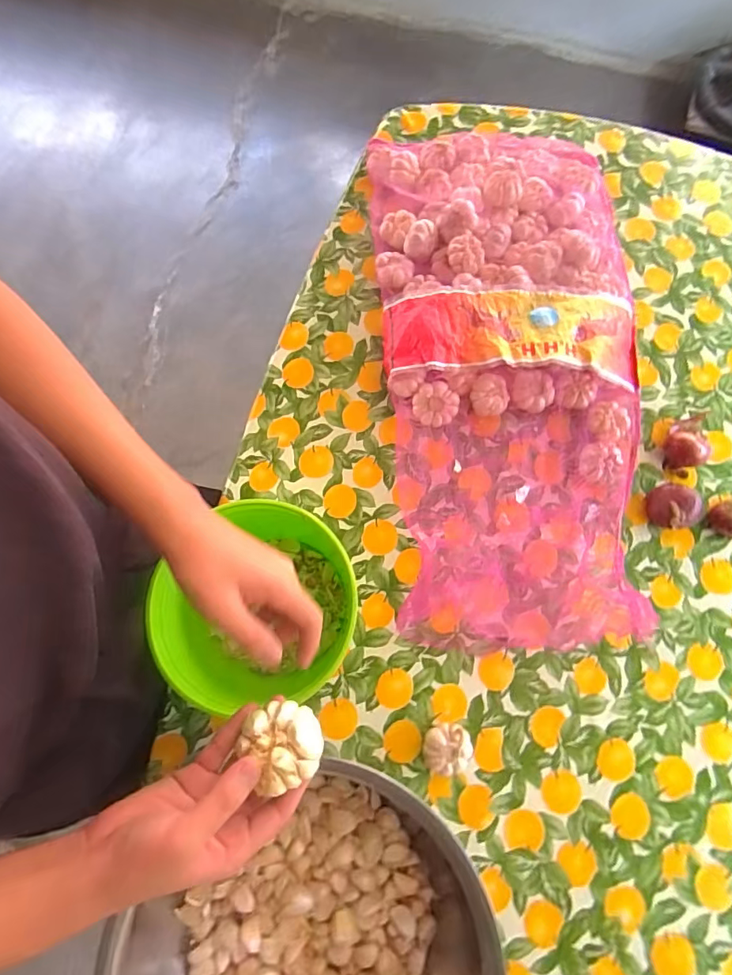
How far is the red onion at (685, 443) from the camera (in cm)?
68.5
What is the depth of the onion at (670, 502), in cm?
66.5
